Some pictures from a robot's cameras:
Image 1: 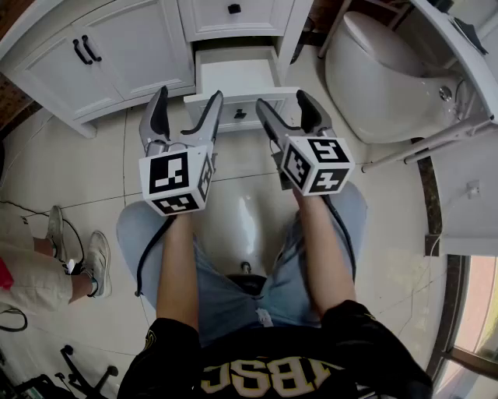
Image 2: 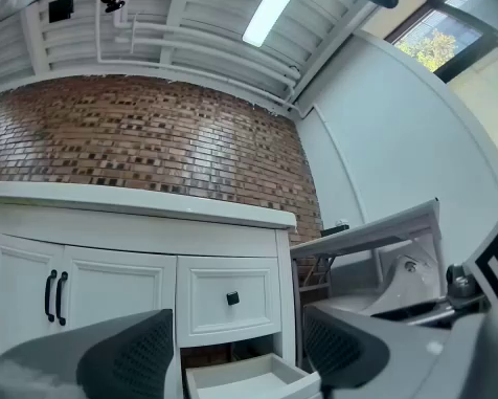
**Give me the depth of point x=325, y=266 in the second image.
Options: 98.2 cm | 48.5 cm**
98.2 cm

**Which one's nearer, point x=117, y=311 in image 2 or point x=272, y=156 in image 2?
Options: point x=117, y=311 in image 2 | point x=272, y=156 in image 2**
point x=117, y=311 in image 2

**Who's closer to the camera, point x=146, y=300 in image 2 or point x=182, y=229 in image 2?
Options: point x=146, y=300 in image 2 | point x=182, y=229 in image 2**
point x=146, y=300 in image 2

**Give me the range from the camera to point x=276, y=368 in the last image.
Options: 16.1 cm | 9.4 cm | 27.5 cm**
27.5 cm

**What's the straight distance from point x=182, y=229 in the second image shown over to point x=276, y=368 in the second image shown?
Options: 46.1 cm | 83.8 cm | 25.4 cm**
46.1 cm

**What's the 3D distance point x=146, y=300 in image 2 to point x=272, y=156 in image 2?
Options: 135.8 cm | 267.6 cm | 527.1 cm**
135.8 cm

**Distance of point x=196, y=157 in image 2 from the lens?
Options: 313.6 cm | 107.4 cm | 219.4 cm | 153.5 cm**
107.4 cm

